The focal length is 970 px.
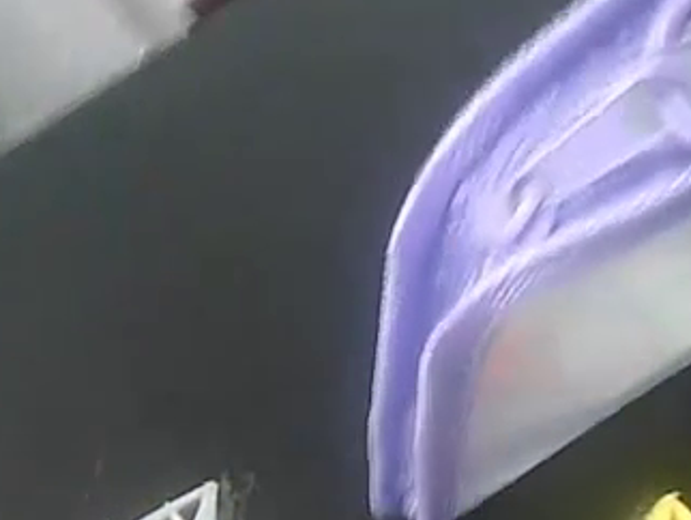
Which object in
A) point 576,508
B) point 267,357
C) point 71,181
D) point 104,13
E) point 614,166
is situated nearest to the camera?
point 614,166

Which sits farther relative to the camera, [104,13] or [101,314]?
[104,13]

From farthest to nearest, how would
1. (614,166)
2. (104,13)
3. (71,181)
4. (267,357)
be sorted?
(104,13) → (71,181) → (267,357) → (614,166)

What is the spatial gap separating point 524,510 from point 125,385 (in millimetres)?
189

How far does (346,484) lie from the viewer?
1.165ft

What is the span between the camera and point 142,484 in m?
0.383

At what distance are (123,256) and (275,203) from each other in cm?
8.2

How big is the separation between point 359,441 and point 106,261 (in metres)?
0.188

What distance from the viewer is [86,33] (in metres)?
0.896

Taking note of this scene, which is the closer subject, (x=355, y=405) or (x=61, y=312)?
(x=355, y=405)

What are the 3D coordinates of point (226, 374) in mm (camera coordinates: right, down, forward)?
(-51, 49, 411)

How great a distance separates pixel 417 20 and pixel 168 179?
161mm

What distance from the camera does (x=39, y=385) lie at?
0.442m

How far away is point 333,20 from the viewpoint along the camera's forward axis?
1.870ft

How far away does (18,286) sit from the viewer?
49.6 centimetres

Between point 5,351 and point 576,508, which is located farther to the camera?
point 5,351

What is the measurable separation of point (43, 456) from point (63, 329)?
7.4 cm

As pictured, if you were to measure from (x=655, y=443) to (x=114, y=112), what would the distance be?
14.67 inches

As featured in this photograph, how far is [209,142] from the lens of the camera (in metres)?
0.530

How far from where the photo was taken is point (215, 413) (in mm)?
399

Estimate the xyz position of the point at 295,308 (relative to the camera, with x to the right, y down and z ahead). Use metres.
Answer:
(-0.022, 0.021, 0.426)

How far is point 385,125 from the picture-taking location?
0.494m

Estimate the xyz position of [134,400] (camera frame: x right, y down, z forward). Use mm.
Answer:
(-92, 61, 417)
